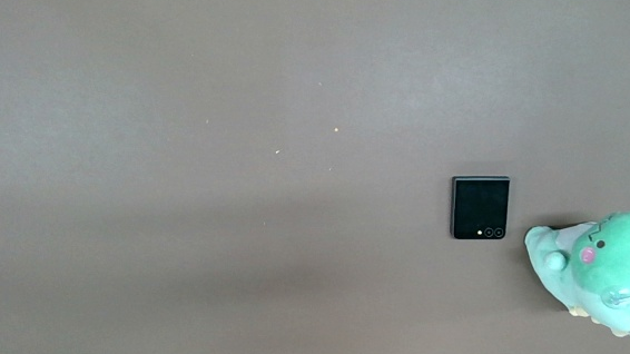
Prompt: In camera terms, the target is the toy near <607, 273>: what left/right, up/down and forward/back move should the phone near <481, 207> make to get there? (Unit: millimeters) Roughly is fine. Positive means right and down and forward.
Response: [+85, +74, -146]

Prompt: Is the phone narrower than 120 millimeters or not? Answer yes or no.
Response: Yes

